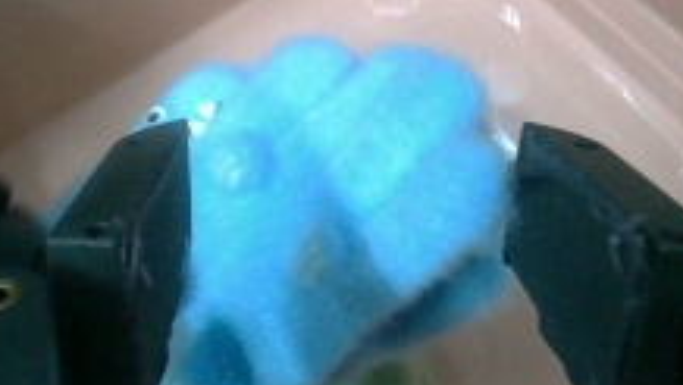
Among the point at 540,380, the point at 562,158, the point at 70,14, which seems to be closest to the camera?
the point at 562,158

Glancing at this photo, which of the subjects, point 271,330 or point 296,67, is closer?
point 271,330

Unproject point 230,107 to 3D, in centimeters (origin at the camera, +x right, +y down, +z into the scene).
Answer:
(-2.5, -1.9, 15.2)

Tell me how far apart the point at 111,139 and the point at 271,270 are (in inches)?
4.98

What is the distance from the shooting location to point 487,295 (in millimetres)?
133

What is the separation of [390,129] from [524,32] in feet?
0.351

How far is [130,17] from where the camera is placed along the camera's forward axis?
22.1 cm

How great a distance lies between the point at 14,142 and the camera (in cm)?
23.3

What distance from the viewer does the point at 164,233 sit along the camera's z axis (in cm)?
8.4

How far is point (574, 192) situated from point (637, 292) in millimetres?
16

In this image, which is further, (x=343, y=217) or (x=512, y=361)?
(x=512, y=361)

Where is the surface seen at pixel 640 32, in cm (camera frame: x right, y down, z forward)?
(9.2, -5.0, 21.5)

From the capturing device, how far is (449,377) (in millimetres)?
183

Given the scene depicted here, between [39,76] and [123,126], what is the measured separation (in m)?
0.033

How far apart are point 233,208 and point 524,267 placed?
0.061m

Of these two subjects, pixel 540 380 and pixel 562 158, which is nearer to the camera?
pixel 562 158

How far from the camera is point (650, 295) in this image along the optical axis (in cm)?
7.4

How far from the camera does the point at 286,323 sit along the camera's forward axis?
0.410ft

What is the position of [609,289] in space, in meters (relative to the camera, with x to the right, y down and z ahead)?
(0.030, 0.011, 0.080)

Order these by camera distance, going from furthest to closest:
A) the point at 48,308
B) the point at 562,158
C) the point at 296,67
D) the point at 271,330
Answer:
the point at 296,67 > the point at 271,330 > the point at 562,158 > the point at 48,308

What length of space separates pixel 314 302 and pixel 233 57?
0.438 ft

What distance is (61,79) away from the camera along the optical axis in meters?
0.225

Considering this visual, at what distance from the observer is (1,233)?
97 millimetres
